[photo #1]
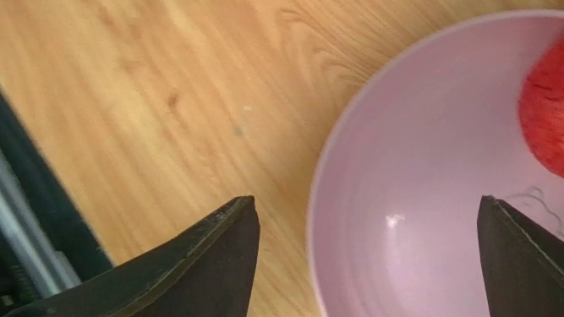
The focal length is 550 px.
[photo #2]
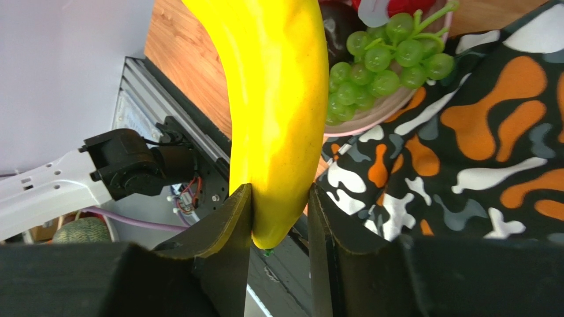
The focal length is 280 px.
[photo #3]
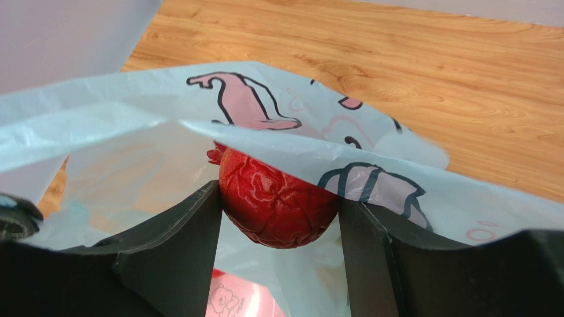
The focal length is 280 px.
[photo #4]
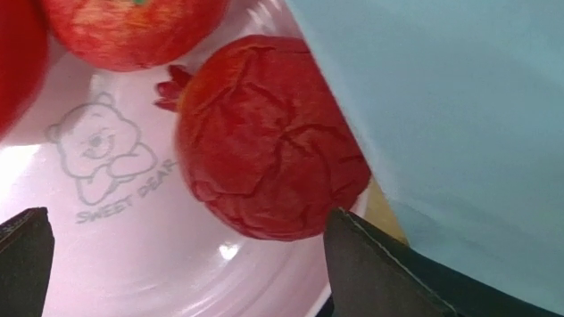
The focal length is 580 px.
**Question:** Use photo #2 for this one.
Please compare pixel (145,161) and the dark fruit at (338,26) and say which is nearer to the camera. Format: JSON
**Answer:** {"result": "dark fruit at (338,26)"}

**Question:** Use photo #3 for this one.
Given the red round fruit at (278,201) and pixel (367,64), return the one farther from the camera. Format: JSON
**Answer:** {"result": "pixel (367,64)"}

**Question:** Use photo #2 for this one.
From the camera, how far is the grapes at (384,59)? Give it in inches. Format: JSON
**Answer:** {"result_in": 8.0}

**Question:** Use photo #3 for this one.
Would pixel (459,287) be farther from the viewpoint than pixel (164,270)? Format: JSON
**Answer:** {"result": false}

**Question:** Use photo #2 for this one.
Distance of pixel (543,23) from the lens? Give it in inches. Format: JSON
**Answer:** {"result_in": 6.7}

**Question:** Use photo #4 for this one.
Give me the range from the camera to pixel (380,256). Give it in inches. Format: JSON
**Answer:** {"result_in": 4.4}

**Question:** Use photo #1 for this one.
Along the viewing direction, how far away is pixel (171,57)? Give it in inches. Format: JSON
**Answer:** {"result_in": 12.8}

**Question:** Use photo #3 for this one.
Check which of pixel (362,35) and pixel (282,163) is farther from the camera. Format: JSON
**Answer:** {"result": "pixel (362,35)"}

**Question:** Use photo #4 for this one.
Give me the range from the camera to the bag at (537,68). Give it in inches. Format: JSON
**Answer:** {"result_in": 9.0}

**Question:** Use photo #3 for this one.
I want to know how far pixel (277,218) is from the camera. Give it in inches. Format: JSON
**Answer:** {"result_in": 4.7}

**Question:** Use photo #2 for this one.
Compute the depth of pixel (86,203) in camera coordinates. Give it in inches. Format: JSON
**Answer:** {"result_in": 13.5}

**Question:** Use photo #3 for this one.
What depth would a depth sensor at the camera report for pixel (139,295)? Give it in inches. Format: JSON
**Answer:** {"result_in": 2.5}

